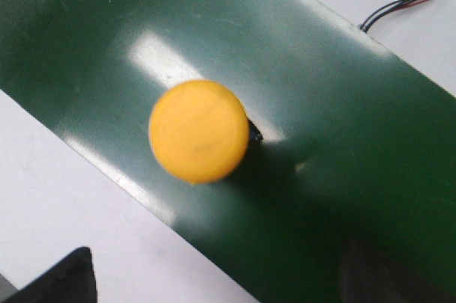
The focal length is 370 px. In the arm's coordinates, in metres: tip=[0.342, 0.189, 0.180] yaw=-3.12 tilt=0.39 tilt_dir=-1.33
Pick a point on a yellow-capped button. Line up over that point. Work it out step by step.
Yellow-capped button: at (198, 123)
Spot straight below the gripper: (236, 230)
Offset right in the image ≈ -0.006 m
Offset up in the image ≈ 0.047 m
Image right, in the arm's axes = (cos(yaw), sin(yaw)) = (cos(-3.12), sin(-3.12)) = (-1.000, -0.022)
Image up, in the arm's axes = (-sin(yaw), cos(yaw)) = (0.022, -1.000)
Move = offset right × image right + offset up × image up = -0.006 × (-1.000, -0.022) + 0.047 × (0.022, -1.000) = (0.007, -0.047) m
New position = tip + move = (0.342, 0.189) + (0.007, -0.047) = (0.349, 0.142) m
Distance to move = √(0.007² + (-0.047)²) = 0.048 m
Lined up already (within 0.02 m)? 0.048 ≥ 0.02, so no
